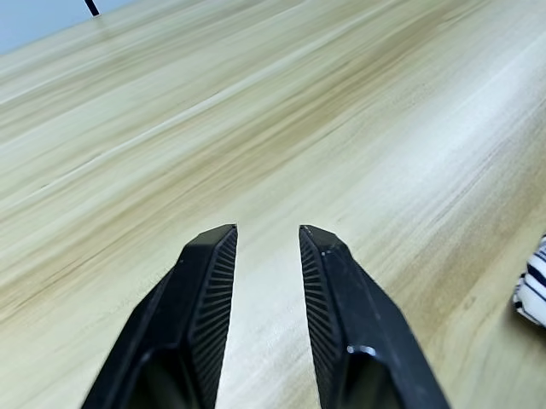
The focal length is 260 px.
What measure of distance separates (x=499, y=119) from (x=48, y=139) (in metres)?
0.448

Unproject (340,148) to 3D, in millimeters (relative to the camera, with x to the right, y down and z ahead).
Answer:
(56, -61, 221)

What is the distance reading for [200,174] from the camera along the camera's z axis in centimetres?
22.4

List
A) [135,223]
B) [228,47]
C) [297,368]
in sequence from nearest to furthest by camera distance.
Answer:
[297,368] → [135,223] → [228,47]

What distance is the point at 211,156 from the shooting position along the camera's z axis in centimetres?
23.6

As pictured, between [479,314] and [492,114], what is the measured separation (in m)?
0.182

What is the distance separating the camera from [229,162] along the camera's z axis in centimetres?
22.9

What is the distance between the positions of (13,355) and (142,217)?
11.1cm

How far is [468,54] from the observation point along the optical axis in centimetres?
28.0

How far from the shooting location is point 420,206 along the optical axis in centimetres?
17.5

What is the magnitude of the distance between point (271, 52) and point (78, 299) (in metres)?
0.350

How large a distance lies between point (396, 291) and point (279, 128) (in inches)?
6.97

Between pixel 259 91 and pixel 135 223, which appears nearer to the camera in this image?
pixel 135 223

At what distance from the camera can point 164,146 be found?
9.97 inches

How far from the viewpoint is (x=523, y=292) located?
12.9 centimetres

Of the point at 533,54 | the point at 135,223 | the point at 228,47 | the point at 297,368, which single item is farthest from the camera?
the point at 228,47

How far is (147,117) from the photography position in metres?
0.289

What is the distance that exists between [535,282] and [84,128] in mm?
408

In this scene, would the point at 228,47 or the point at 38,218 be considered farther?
the point at 228,47

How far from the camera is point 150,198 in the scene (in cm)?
21.4

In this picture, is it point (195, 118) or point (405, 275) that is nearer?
point (405, 275)

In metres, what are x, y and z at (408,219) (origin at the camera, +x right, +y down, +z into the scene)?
(0.088, 0.000, 0.171)

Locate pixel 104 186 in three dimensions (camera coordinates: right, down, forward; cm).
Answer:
(-15.1, -2.9, 22.9)
